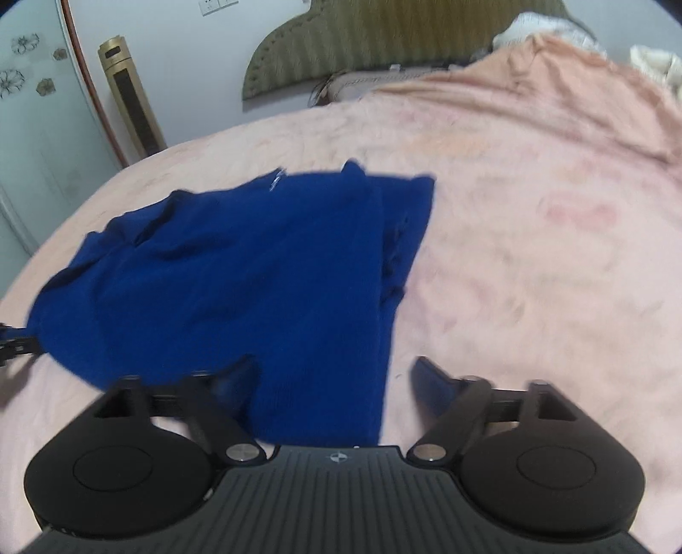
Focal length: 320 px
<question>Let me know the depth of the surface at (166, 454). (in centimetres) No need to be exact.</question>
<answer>5 centimetres</answer>
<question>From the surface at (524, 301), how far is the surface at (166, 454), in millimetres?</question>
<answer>194 millimetres</answer>
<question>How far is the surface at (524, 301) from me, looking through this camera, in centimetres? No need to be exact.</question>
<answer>17 centimetres</answer>
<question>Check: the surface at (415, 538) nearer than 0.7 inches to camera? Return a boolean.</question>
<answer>false</answer>
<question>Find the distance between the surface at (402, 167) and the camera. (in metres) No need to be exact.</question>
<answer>0.32 metres</answer>
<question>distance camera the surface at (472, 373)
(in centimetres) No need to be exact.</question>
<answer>15 centimetres</answer>
